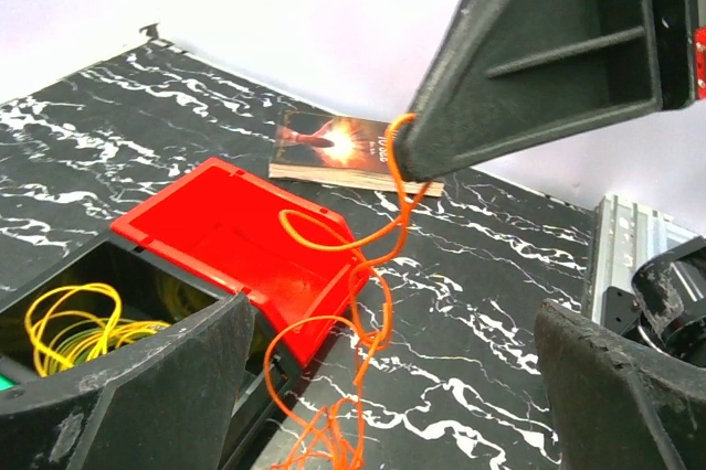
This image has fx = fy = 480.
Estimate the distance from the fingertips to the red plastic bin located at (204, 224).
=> 369 millimetres.
